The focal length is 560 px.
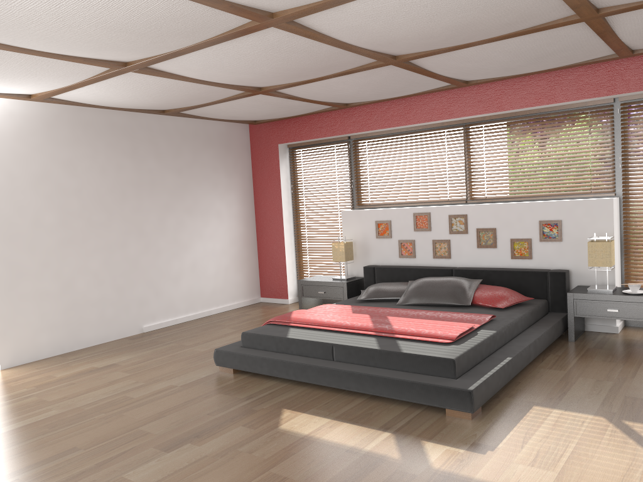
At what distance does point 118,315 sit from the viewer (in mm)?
5918

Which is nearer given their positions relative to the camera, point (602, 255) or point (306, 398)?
point (306, 398)

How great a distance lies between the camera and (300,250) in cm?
740

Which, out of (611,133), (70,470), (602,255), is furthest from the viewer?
(611,133)

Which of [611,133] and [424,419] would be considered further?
[611,133]

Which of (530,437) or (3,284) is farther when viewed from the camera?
(3,284)

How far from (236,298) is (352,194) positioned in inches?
80.8

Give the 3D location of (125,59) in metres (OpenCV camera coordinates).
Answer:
(-1.36, -1.25, 3.85)

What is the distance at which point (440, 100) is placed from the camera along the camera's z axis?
5.85 m

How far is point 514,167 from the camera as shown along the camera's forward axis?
5647 mm

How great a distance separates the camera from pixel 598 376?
387cm

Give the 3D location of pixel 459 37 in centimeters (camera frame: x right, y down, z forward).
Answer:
(90, -133, 364)

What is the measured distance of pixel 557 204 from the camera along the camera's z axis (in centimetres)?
516

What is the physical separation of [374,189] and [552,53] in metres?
2.78

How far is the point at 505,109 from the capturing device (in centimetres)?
545

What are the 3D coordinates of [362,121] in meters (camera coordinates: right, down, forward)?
(0.47, -1.38, 6.45)

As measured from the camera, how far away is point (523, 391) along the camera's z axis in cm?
365

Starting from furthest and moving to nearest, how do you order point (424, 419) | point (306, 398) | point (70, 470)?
point (306, 398) → point (424, 419) → point (70, 470)

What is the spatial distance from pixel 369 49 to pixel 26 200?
136 inches

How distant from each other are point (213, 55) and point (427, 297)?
2.80m

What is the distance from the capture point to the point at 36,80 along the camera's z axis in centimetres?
406

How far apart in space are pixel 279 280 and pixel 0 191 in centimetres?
351

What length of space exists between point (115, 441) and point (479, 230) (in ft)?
12.7
